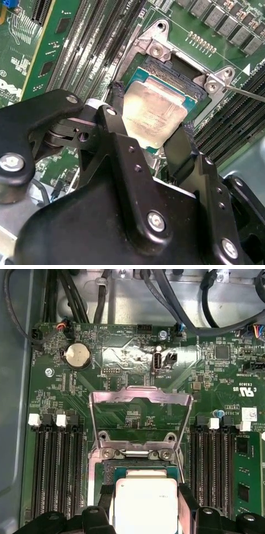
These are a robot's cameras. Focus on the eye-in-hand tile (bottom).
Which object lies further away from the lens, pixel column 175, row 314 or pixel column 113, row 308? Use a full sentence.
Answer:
As for pixel column 175, row 314 and pixel column 113, row 308, the farther away is pixel column 113, row 308.
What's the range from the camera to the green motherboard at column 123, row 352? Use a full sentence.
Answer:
Along the camera's viewing axis, the green motherboard at column 123, row 352 is 18.7 cm out.
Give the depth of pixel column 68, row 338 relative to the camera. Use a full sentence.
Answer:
Judging by eye, pixel column 68, row 338 is 18.6 cm from the camera.
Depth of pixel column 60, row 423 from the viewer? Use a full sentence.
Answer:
Pixel column 60, row 423 lies at roughly 16.1 cm from the camera.
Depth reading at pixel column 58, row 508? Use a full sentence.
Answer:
Pixel column 58, row 508 has a depth from the camera of 16.9 cm.
